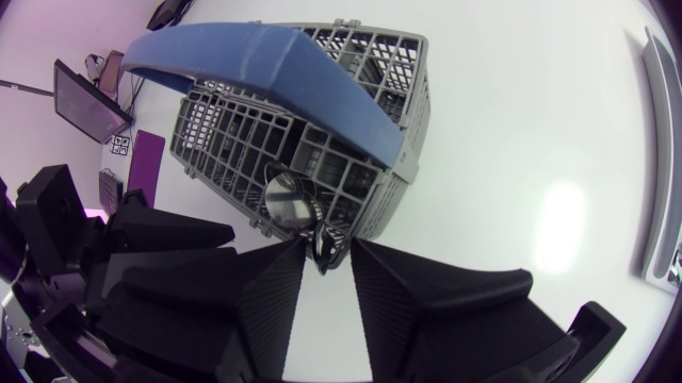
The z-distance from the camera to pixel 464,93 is 21.3 cm.
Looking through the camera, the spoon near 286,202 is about 11.7 cm away.
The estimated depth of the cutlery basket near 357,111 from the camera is 7.5 cm.
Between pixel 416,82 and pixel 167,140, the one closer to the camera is pixel 416,82.
